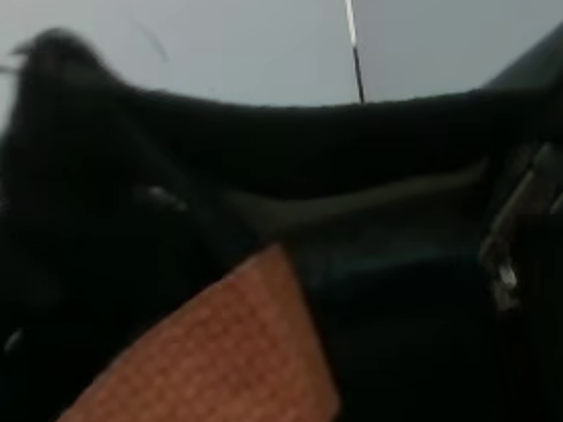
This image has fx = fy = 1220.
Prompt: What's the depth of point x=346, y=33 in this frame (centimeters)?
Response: roughly 94.9 cm

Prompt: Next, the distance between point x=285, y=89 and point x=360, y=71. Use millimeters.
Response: roughly 63 mm

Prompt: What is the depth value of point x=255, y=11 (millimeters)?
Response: roughly 920 mm

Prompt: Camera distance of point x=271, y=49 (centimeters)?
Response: roughly 92.3 cm

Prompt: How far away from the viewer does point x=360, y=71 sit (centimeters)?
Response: roughly 94.5 cm

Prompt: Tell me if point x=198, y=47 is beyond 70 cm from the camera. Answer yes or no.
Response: yes

